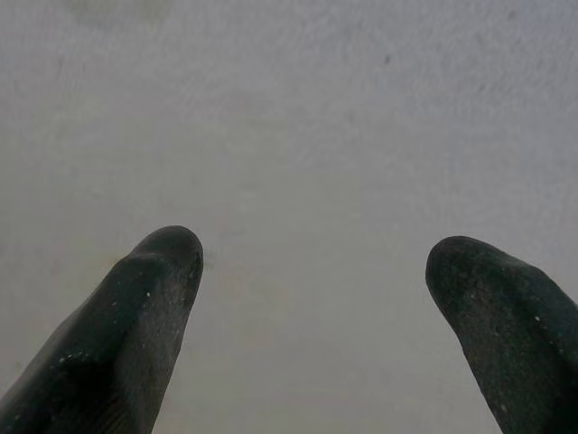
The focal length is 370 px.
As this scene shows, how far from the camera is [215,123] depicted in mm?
201

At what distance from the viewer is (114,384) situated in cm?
5.8

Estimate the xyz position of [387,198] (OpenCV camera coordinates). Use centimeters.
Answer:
(5.3, -1.0, 20.1)

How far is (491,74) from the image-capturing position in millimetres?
161

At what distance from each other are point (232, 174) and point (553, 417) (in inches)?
7.21

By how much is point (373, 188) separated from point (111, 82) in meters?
0.157

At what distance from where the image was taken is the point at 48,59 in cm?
20.3

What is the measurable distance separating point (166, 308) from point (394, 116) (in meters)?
0.145

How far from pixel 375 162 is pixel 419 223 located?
1.76 inches

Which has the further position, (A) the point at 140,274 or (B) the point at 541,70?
(B) the point at 541,70

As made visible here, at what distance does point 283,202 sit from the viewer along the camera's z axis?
0.218m

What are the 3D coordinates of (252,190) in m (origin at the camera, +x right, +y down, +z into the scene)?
(-0.023, -0.015, 0.218)

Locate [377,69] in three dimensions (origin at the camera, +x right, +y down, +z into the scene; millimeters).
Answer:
(41, -69, 170)

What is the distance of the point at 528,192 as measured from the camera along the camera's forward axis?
18.3 cm

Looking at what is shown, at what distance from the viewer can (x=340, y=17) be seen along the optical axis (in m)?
0.163

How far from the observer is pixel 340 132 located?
0.189 m

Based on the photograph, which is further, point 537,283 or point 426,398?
point 426,398

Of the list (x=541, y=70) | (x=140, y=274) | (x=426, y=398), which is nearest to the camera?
(x=140, y=274)

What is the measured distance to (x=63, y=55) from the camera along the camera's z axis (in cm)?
20.0

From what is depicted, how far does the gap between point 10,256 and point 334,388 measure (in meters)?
0.290

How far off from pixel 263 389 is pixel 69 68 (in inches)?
11.03

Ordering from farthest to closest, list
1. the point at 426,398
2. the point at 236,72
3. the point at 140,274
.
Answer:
1. the point at 426,398
2. the point at 236,72
3. the point at 140,274

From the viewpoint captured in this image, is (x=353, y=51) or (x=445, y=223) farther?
(x=445, y=223)
